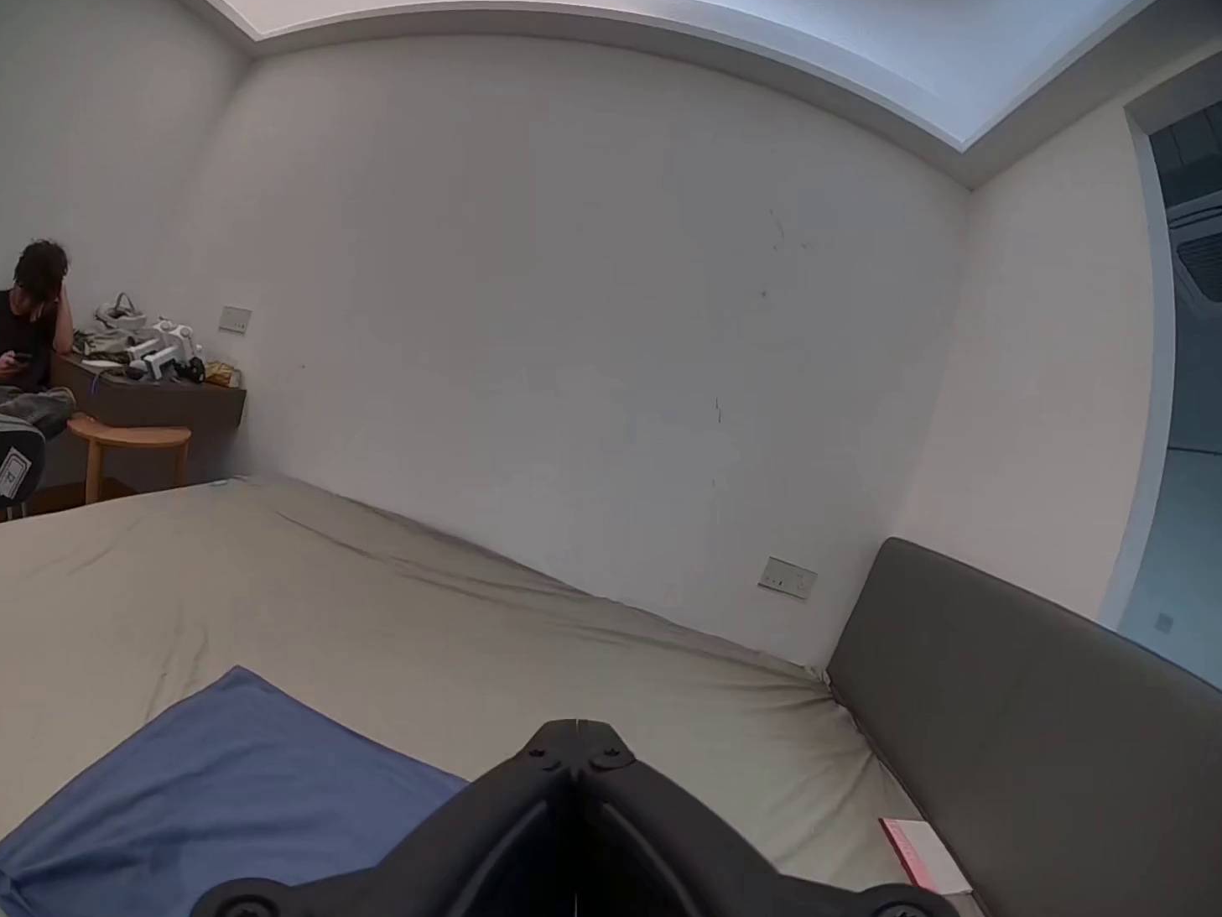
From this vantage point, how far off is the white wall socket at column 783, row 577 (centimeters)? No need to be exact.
Around 138 cm.

